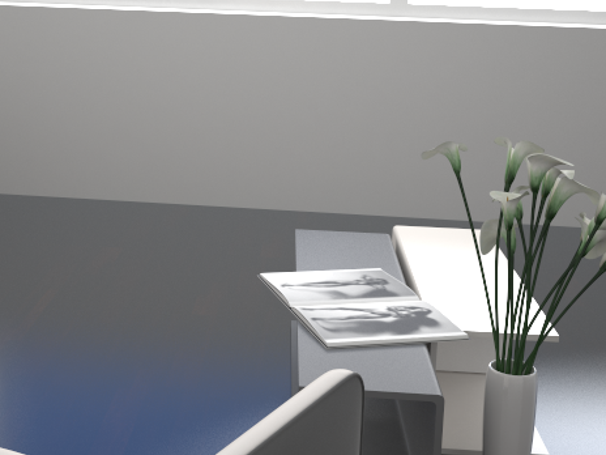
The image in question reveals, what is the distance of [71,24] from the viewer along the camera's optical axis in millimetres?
5007

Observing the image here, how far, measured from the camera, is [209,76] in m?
5.05

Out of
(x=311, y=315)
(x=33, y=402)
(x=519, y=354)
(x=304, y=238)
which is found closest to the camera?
(x=519, y=354)

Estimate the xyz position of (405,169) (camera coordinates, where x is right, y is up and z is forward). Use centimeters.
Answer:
(45, 26, 514)

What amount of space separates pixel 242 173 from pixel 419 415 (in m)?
2.58

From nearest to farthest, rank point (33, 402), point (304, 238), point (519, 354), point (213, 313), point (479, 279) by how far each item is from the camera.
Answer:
point (519, 354) < point (33, 402) < point (479, 279) < point (304, 238) < point (213, 313)

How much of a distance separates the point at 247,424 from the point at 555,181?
999 millimetres

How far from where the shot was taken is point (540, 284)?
14.2 ft

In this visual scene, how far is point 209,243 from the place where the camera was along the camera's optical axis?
4601 mm

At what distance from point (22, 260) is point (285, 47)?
1.54 meters

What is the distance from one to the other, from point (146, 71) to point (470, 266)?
2.20 metres

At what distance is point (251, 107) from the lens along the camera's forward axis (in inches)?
200

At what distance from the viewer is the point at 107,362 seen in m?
3.34

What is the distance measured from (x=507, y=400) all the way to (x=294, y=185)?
8.76 feet

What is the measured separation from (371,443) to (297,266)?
1.90 feet

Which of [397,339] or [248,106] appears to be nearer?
[397,339]

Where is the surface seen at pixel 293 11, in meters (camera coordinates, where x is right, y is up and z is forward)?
(-0.04, 0.98, 5.17)

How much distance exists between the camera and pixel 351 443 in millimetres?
1628

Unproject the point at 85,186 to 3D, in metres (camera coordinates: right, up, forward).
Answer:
(-0.99, 0.18, 5.19)

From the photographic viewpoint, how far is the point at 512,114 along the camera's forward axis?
507 cm

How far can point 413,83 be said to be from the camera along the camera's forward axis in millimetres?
5040

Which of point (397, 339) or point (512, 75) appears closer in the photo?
point (397, 339)

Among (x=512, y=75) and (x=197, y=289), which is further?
(x=512, y=75)
